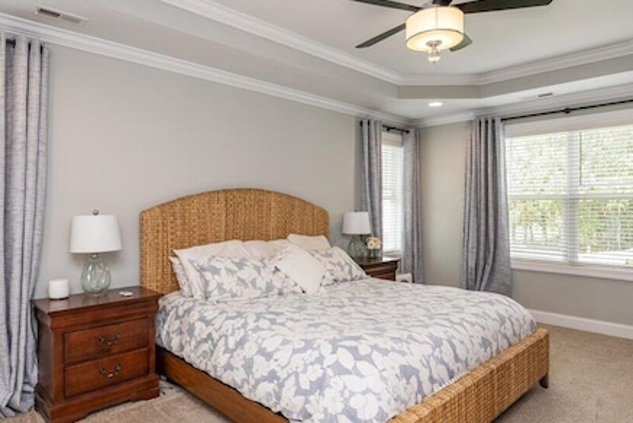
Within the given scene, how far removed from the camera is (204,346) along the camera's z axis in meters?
2.63

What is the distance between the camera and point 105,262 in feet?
10.2

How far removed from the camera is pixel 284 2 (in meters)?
2.95

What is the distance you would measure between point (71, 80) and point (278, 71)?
163 centimetres

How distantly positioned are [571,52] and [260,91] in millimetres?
2899

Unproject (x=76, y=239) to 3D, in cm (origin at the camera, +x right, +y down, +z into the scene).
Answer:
(-158, 19, 275)

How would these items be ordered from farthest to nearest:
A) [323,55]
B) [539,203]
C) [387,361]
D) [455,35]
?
[539,203], [323,55], [455,35], [387,361]

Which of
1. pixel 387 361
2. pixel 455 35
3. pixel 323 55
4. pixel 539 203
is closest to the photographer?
pixel 387 361

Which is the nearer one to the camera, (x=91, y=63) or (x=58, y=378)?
(x=58, y=378)

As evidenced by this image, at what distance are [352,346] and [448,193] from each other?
4.10 meters

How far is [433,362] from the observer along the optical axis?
2198 mm

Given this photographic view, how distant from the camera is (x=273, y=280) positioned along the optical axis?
10.9 feet

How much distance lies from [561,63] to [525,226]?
1.88 metres

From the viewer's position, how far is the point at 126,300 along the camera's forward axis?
2716 millimetres

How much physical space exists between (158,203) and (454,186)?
382cm

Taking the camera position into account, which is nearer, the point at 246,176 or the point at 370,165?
the point at 246,176

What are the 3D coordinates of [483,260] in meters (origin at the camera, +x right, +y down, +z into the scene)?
(1.99, 0.58, 5.33)

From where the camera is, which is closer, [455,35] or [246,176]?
[455,35]

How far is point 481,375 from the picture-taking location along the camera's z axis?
7.87 feet

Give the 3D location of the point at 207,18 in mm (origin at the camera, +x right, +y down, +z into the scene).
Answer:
(-776, -1373, 3007)

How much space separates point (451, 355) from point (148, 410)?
6.24 feet

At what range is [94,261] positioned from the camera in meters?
2.90

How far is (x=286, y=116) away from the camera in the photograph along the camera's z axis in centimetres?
439
